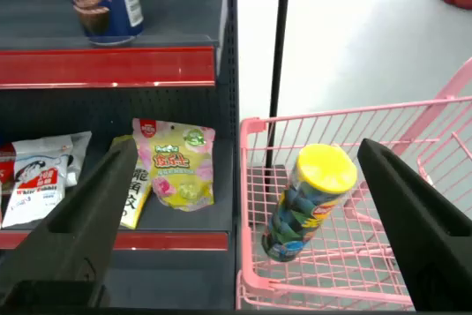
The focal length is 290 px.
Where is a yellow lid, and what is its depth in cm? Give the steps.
Location: (327, 171)
Opposite edges: (297, 163), (356, 174)
Apparent size = sqrt((356 - 297)^2 + (174 - 163)^2) = 60 px
Actual size: about 6.7 cm
Distance = focal length * actual size / apparent size = 290 * 6.7 / 60 = 32.4 cm
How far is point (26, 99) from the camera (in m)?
0.734
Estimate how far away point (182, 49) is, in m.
0.305
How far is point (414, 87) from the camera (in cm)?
186.2
